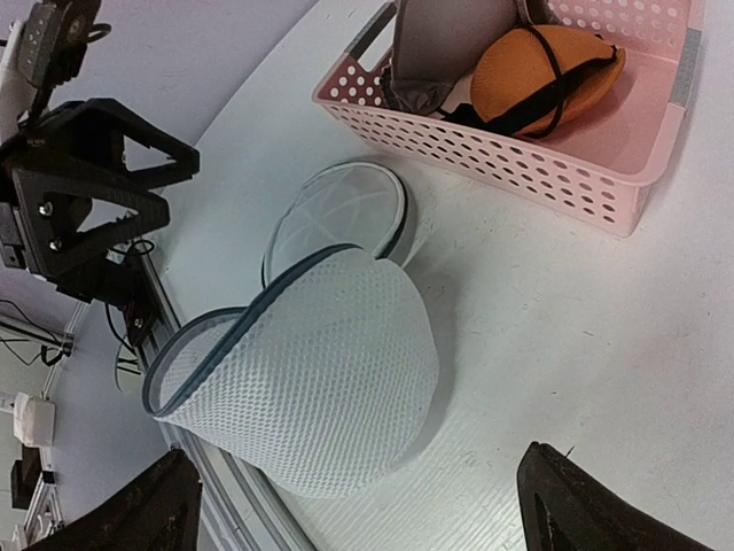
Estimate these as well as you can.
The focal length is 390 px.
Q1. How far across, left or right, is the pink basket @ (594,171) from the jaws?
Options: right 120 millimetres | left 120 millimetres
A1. right 120 millimetres

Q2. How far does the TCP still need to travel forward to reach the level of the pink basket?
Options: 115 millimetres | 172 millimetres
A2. 115 millimetres

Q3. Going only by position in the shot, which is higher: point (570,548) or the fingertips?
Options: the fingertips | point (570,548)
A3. the fingertips

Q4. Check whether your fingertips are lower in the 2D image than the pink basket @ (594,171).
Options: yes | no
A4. yes

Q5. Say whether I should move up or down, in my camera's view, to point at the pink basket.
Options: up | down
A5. up

